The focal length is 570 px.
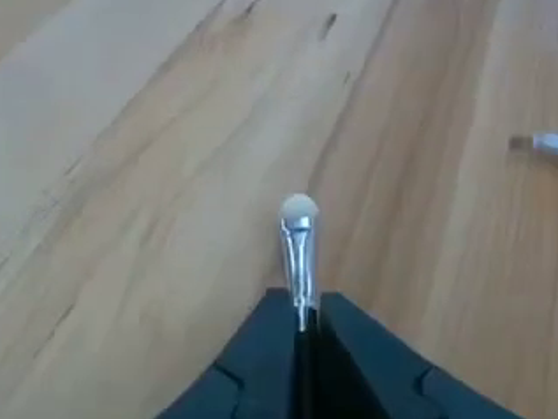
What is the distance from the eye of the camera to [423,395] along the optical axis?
68mm

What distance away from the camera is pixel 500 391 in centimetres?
11.9

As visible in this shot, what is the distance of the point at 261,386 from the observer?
0.225 feet

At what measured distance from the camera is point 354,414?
77 mm

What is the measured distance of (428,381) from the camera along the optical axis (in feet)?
0.234

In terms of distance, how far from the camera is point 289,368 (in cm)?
7.5

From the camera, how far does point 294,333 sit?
0.089 metres
